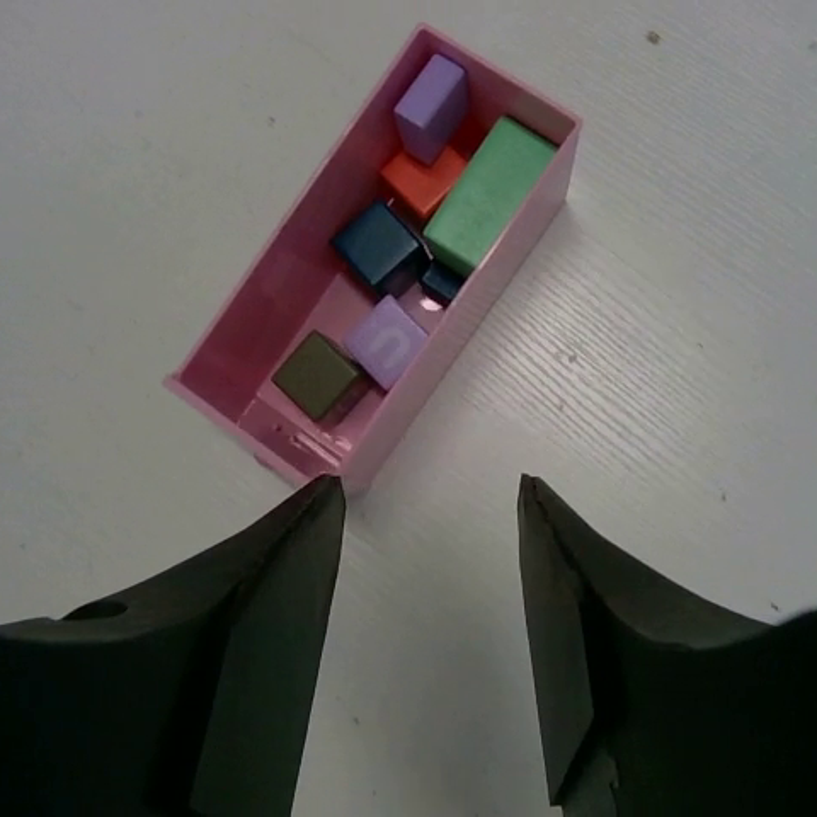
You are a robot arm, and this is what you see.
> In comparison with the green block at pixel (x=513, y=157), is the dark blue block at pixel (x=380, y=247) positioned left or right in the photo?
left
> Considering only the vertical axis of the image, is the green block at pixel (x=513, y=157) down or up from the pink tray at pixel (x=297, y=290)?
up
> Is the orange block at pixel (x=421, y=186) right of the claw?
no
> In the photo, is the orange block at pixel (x=421, y=186) further right or further left than the pink tray at pixel (x=297, y=290)?
right
